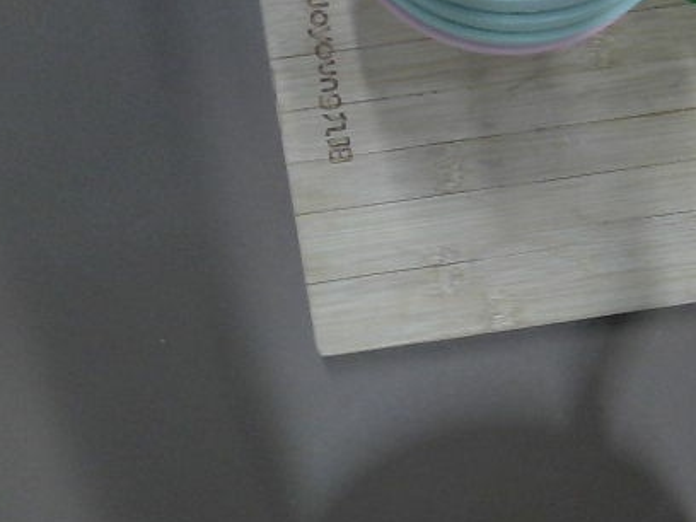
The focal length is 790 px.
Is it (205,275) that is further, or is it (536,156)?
(205,275)

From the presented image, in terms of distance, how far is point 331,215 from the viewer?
1.141 ft

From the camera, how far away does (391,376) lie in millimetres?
367

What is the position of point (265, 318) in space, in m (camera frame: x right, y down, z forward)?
(-0.038, 0.026, 0.368)

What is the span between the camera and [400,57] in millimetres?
341

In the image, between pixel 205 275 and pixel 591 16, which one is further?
pixel 205 275

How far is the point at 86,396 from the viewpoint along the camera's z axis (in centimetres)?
37.5

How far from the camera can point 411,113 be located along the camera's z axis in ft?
1.123

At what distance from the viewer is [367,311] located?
350mm

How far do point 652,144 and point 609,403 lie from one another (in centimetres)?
12.2

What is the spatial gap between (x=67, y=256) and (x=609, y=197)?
0.808 ft

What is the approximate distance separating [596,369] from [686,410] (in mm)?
48

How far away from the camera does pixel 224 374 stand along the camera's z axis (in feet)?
1.217

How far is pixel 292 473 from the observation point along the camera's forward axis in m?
0.373

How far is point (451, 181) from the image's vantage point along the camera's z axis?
0.344m

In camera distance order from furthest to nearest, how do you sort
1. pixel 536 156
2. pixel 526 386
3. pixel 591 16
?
pixel 526 386, pixel 536 156, pixel 591 16

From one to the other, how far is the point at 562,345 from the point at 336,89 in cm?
15.6

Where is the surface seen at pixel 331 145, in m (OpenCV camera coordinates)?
(-0.007, -0.050, 0.345)

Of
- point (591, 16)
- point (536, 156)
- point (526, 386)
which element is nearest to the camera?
point (591, 16)

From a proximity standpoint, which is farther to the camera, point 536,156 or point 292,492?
point 292,492

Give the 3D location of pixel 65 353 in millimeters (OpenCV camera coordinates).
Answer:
(-129, 43, 374)

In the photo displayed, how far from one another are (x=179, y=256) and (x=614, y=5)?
0.714ft

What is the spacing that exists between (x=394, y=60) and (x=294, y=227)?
3.44 inches
